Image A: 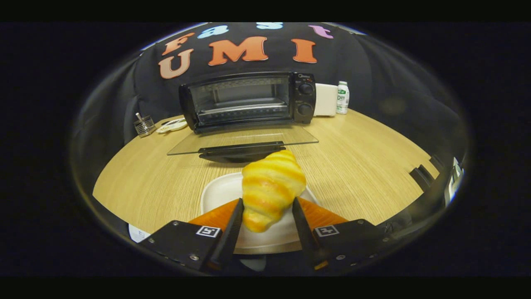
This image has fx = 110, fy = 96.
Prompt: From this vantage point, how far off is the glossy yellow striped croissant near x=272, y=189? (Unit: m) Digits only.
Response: 0.115

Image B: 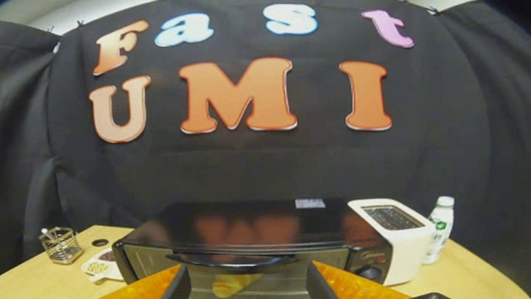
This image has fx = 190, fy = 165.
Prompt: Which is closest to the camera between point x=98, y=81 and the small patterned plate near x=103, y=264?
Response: small patterned plate near x=103, y=264

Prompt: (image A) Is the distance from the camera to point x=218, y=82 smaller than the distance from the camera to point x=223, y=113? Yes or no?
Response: Yes.

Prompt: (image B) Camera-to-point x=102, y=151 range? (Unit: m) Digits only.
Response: 0.725

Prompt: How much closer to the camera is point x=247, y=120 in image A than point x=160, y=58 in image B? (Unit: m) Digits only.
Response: 0.400

